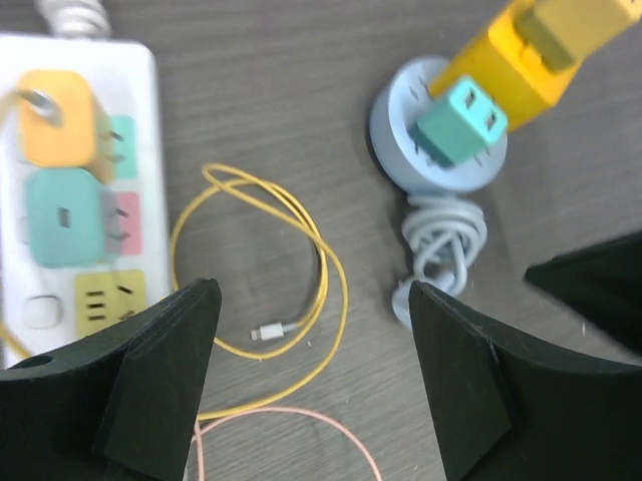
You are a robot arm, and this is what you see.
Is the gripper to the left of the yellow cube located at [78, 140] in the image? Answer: no
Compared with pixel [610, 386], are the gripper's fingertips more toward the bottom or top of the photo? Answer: top
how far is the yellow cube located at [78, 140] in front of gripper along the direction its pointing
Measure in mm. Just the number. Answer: 61
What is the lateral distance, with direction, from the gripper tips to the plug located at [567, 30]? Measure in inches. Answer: 5.3 to the right
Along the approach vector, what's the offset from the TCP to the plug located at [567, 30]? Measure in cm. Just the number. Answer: 13.7
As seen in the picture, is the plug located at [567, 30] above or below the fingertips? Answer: above
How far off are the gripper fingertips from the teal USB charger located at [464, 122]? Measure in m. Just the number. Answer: 0.145
